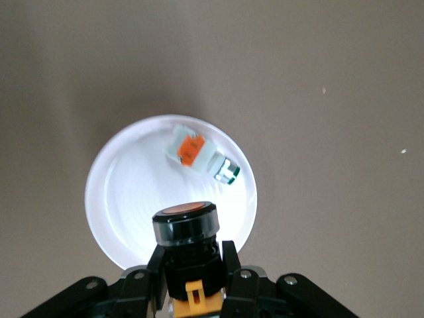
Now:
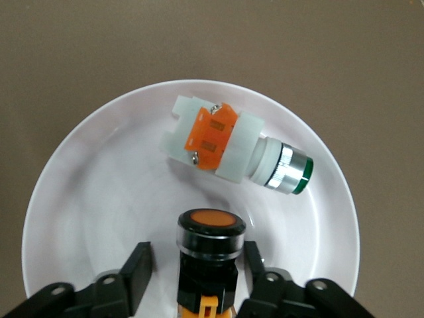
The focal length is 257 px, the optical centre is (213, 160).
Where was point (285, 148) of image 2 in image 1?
[226, 159]
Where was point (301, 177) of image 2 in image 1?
[232, 176]
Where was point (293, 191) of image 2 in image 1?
[228, 183]
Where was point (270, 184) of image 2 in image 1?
[216, 177]
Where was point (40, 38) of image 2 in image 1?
[101, 74]
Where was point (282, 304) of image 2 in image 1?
on the gripper
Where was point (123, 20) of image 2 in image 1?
[151, 71]
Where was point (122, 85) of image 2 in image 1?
[145, 109]
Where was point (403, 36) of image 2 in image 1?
[307, 105]
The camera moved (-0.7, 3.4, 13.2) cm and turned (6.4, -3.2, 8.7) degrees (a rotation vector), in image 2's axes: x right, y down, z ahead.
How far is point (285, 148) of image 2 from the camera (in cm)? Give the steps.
Same point in image 1: (226, 159)
Lens distortion: small
With the camera's turn undone = (226, 159) rotated by (-6.4, 3.2, -8.7) degrees = (242, 185)
Shift in x = 242 - 285 = -43 px
Pixels from centre = 242 - 213 = 29 px
Depth = (focal length * move right - pixels from centre * move ahead) / shift = (257 * (-0.7) - 29 * 13.2) / (-43) = (-179.9 - 382.8) / (-43) = -562.7 / (-43) = 13.1 cm
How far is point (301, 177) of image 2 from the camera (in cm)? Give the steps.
Same point in image 1: (232, 176)
Lens distortion: small
With the camera's turn undone = (232, 176) rotated by (-6.4, 3.2, -8.7) degrees = (251, 201)
Shift in x = 251 - 301 = -50 px
Pixels from centre = 251 - 213 = 38 px
Depth = (focal length * move right - pixels from centre * move ahead) / shift = (257 * (-0.7) - 38 * 13.2) / (-50) = (-179.9 - 501.6) / (-50) = -681.5 / (-50) = 13.6 cm
